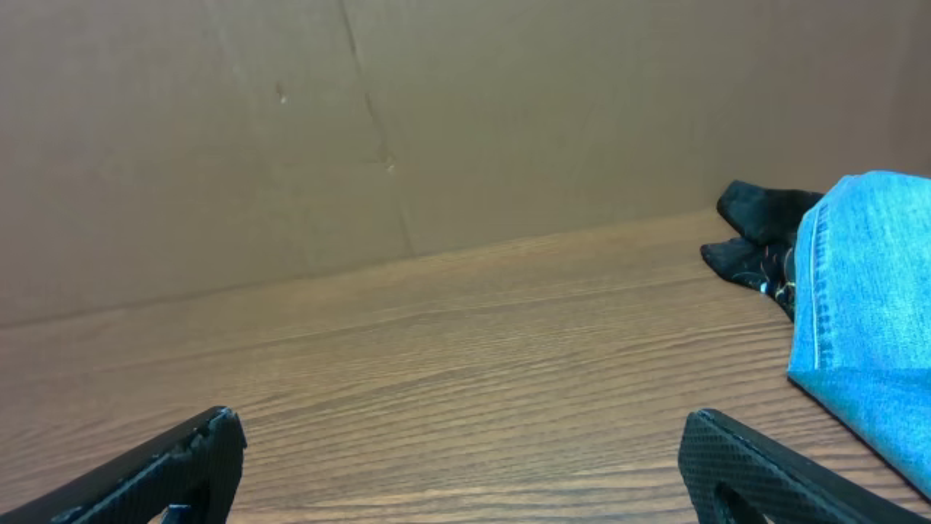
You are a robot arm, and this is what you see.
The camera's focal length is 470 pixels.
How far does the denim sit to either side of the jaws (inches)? It's 10.5 in right.
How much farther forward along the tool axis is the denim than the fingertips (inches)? Still 7.5 in.
